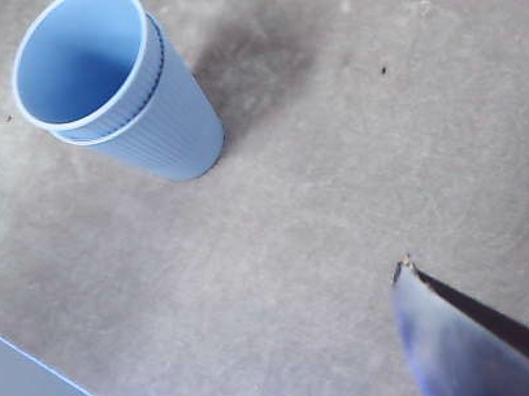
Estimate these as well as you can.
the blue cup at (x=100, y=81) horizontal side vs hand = Left
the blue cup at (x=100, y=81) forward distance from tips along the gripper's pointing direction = 23.8 centimetres
